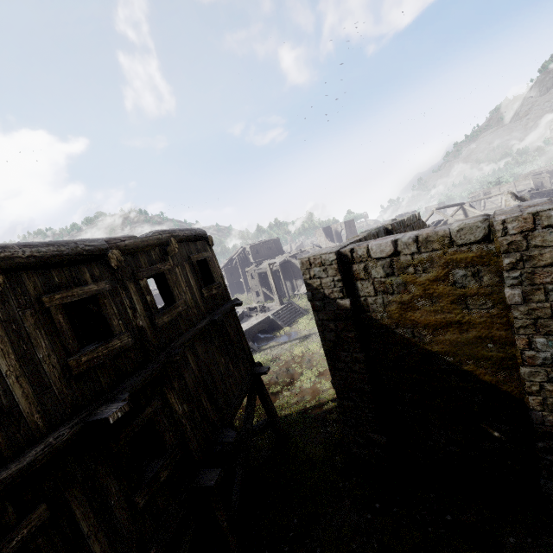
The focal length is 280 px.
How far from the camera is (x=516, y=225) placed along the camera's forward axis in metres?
5.00

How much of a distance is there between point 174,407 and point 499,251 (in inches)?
299

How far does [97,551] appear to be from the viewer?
13.9 feet

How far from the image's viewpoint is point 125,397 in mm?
4977

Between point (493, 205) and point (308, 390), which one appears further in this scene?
point (493, 205)

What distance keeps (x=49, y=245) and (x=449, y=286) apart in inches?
317

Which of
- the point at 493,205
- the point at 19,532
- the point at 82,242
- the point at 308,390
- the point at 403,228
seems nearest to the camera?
the point at 19,532

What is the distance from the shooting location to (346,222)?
182 ft

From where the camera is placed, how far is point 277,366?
19500 mm

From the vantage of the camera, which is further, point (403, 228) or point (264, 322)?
point (264, 322)

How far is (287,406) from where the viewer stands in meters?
15.2

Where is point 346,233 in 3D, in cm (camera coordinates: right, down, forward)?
(1378, -847, 5478)

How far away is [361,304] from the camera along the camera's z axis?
25.4 feet

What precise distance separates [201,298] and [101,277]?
11.2ft

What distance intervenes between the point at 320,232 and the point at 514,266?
52.6 m

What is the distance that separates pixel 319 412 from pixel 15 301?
41.9 ft

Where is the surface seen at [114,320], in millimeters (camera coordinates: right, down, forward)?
(-3305, 890, 5641)

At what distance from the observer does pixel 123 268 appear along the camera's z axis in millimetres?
6289

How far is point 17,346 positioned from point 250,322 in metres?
23.3

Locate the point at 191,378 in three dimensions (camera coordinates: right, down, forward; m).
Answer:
(-2.22, 2.65, 7.21)

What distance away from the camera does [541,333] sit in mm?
5227

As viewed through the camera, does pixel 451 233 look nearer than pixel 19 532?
No

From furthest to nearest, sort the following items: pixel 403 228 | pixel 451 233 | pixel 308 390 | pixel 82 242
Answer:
pixel 308 390
pixel 403 228
pixel 451 233
pixel 82 242
